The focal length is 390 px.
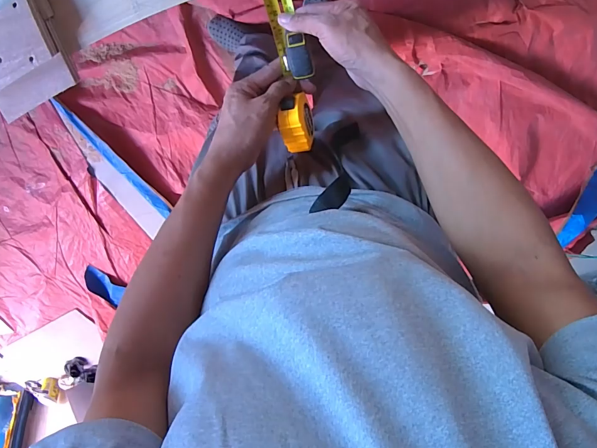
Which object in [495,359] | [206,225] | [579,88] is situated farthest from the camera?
[579,88]

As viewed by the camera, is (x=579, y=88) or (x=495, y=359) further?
(x=579, y=88)

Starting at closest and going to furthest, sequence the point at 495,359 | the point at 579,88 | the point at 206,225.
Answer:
1. the point at 495,359
2. the point at 206,225
3. the point at 579,88

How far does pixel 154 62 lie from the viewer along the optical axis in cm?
116.6

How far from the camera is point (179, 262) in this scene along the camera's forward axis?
1.251 ft

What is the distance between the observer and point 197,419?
215 millimetres

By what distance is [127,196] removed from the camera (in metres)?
1.506

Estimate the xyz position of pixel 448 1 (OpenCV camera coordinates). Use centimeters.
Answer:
(47.8, -73.7, 104.6)

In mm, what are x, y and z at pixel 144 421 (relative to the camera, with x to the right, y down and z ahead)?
(-130, 160, 273)

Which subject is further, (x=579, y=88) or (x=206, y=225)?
(x=579, y=88)

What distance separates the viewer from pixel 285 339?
0.843 ft

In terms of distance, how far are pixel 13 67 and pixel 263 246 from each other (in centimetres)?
41.4

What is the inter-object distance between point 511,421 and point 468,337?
64mm

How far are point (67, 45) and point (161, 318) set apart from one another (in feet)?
1.216

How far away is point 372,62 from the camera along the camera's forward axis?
1.236ft

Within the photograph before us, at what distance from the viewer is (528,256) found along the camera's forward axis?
0.305 m

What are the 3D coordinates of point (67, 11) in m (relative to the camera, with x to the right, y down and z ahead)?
(-0.294, -0.280, 0.376)

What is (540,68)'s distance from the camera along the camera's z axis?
1.212m

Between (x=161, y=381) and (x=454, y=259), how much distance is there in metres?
0.327

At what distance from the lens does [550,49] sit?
3.744 ft

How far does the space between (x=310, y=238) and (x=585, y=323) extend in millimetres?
244

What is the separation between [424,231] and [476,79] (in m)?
1.130
